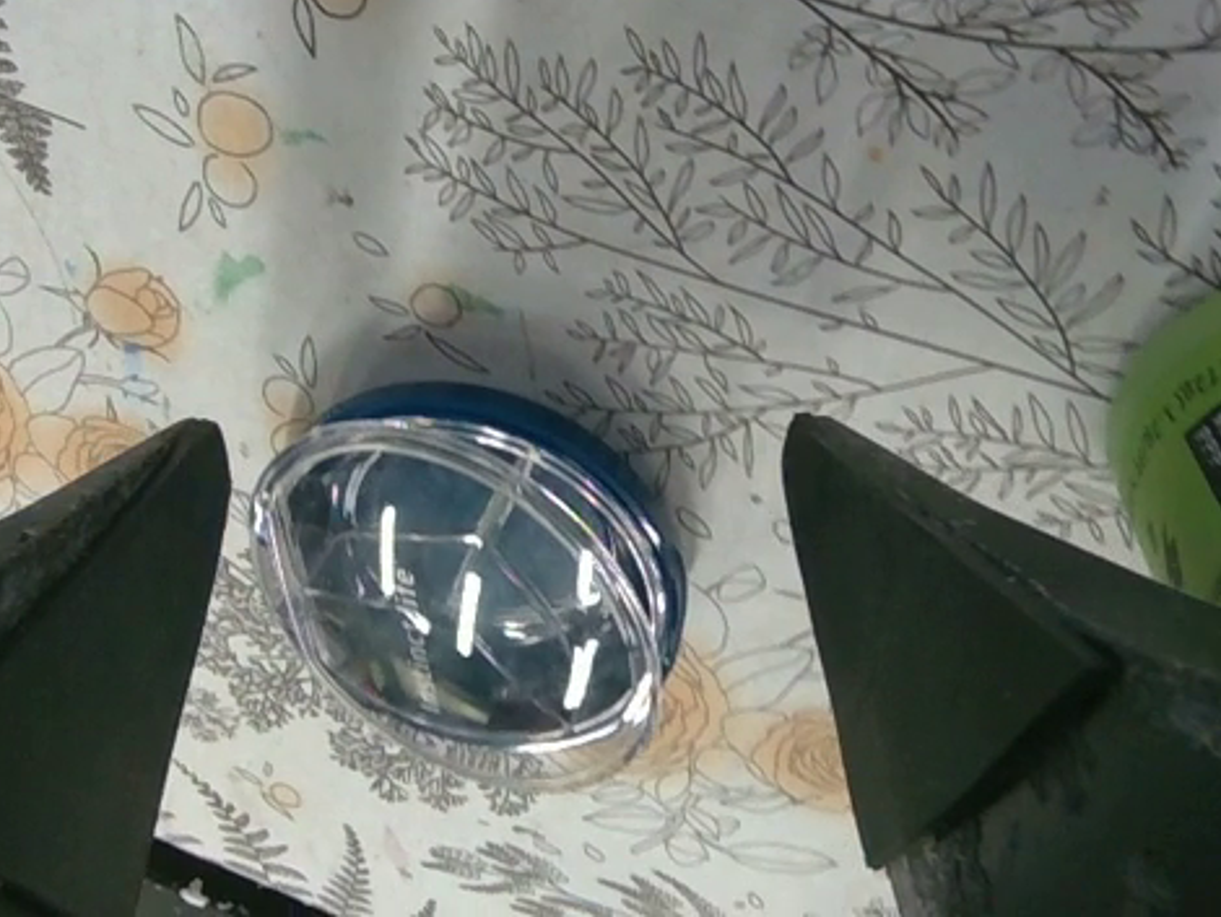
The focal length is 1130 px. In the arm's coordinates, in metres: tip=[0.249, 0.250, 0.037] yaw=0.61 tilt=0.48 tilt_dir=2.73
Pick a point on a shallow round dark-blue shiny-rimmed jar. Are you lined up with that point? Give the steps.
Shallow round dark-blue shiny-rimmed jar: pixel (463, 546)
Spot straight below the gripper: (562, 324)
Offset right in the picture ≈ -0.012 m
Offset up in the picture ≈ -0.035 m
Picture right, in the arm's axes = (cos(yaw), sin(yaw)) = (cos(0.61), sin(0.61)) = (0.820, 0.573)
Picture up, in the arm's axes = (-sin(yaw), cos(yaw)) = (-0.573, 0.820)
Move = offset right × picture right + offset up × picture up = -0.012 × (0.820, 0.573) + (-0.035) × (-0.573, 0.820) = (0.010, -0.036) m
New position = tip + move = (0.249, 0.250) + (0.010, -0.036) = (0.259, 0.214) m
Distance to move = √(0.010² + (-0.036)²) = 0.037 m
Lined up (within 0.02 m)? 0.037 ≥ 0.02, so no
